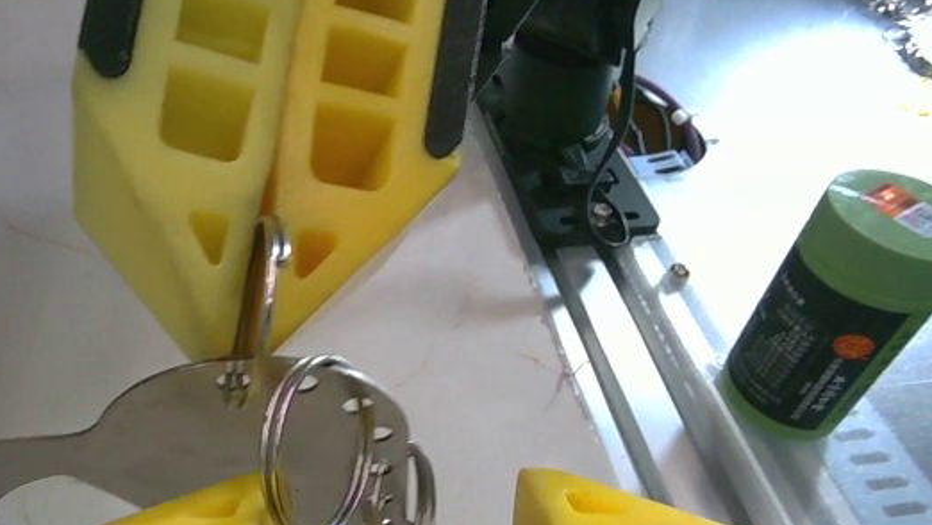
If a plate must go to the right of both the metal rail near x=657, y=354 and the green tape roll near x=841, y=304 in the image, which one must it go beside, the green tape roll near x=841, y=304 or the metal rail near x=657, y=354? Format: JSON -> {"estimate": "the green tape roll"}
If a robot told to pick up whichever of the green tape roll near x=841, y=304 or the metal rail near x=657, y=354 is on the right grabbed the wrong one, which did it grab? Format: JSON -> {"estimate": "the metal rail"}
